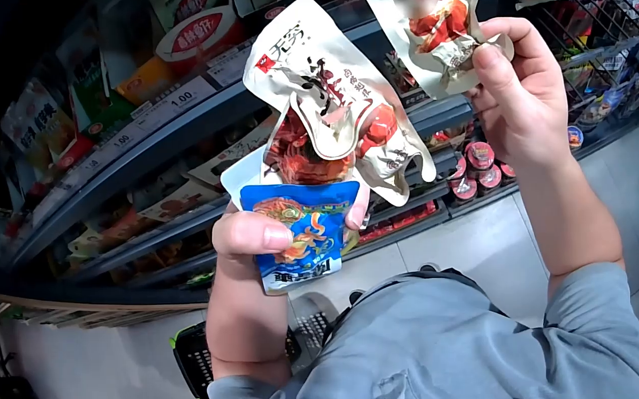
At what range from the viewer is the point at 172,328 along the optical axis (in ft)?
4.839

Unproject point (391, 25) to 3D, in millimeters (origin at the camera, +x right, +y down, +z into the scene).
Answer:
(42, -109, 170)

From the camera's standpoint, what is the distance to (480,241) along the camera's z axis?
1.198m

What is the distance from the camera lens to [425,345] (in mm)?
282

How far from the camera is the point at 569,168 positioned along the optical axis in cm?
19.1

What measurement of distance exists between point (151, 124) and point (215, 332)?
0.235m

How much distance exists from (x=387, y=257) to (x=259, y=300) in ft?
3.828

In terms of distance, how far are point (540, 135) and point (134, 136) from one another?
38.4 cm

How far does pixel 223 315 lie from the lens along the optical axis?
301mm

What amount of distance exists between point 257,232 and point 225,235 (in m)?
0.020

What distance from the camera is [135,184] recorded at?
484 mm

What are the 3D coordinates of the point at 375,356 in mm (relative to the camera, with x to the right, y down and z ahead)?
(54, 176, 312)

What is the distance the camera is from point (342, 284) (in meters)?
1.484

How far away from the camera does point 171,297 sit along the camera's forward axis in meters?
1.255

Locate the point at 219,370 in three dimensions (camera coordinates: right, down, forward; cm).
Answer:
(-13.2, 20.9, 32.9)

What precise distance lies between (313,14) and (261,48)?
0.044 metres

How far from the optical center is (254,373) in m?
0.310
